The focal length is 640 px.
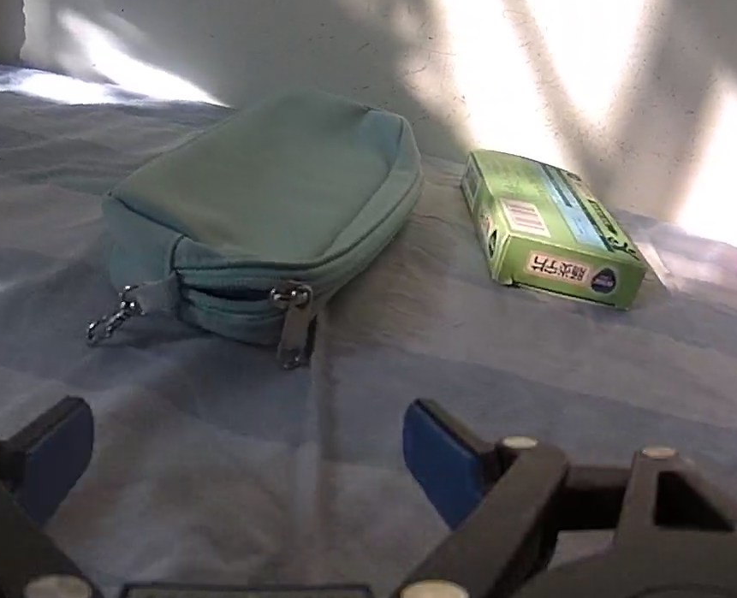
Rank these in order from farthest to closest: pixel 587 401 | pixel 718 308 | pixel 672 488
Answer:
pixel 718 308 → pixel 587 401 → pixel 672 488

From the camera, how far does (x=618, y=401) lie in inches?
9.83

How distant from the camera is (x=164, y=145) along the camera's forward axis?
13.91 inches

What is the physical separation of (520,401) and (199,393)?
0.118 metres

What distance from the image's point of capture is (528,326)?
280 mm

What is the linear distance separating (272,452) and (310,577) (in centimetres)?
4.4

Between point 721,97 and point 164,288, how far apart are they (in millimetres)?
425

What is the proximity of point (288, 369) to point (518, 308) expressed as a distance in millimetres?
123

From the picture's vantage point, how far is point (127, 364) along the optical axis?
0.656 ft

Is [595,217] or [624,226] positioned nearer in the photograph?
[595,217]

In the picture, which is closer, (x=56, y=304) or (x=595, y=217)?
(x=56, y=304)

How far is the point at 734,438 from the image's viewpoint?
9.67 inches

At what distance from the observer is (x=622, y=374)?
26.5cm

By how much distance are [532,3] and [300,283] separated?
298 millimetres

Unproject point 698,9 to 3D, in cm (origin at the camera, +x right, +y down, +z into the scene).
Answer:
(24.6, -19.6, 38.0)

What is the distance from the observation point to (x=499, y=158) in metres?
0.387

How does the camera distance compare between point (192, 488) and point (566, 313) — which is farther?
point (566, 313)

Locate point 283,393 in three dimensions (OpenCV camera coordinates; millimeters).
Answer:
(-27, 31, 207)

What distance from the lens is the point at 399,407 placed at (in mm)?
217

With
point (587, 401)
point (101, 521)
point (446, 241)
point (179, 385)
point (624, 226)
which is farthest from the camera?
point (624, 226)

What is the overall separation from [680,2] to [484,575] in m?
0.444

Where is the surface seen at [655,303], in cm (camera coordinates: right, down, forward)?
(16.1, 0.4, 33.2)

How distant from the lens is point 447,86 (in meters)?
0.429
